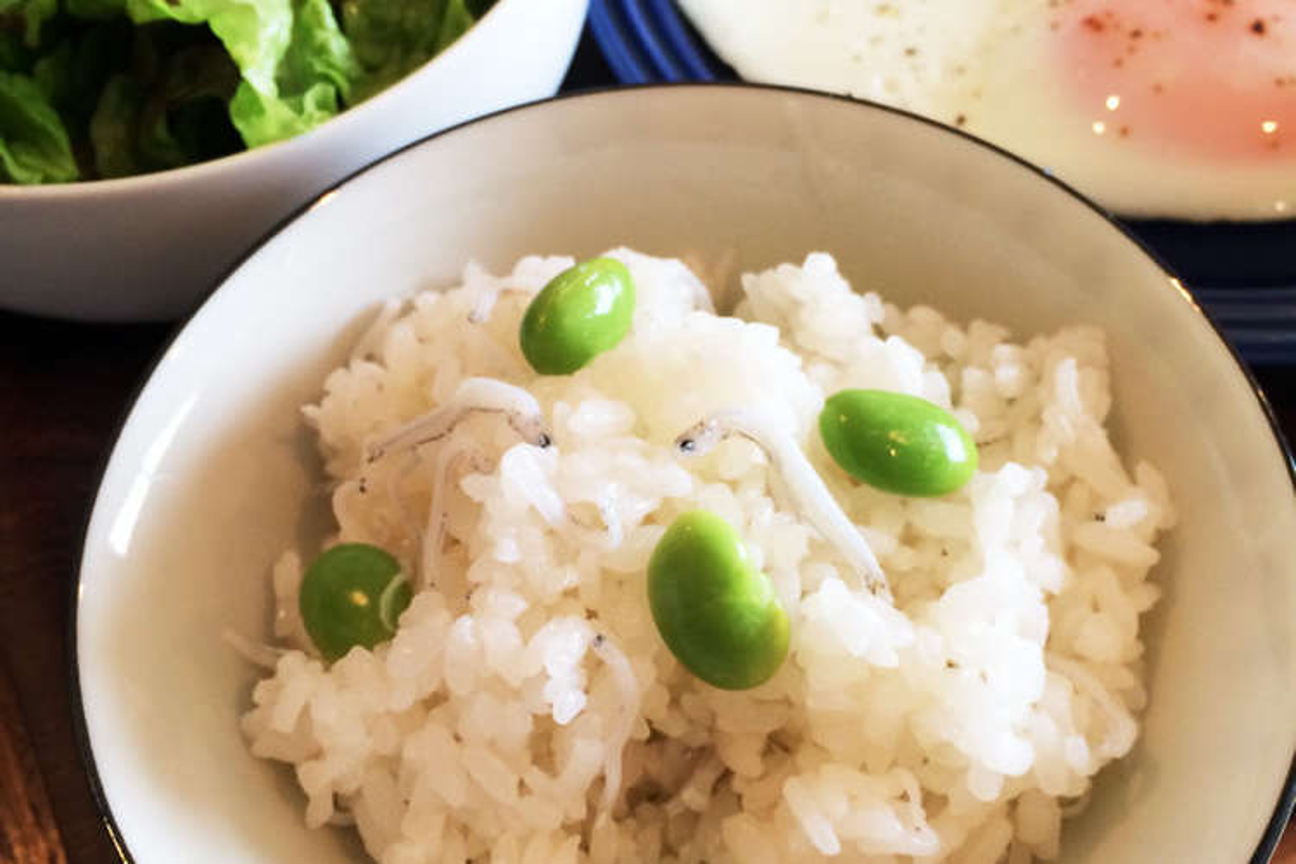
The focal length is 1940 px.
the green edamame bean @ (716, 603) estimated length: 1.6 centimetres
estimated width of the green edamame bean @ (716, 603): 1.0 centimetres
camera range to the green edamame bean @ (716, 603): 16.8 centimetres
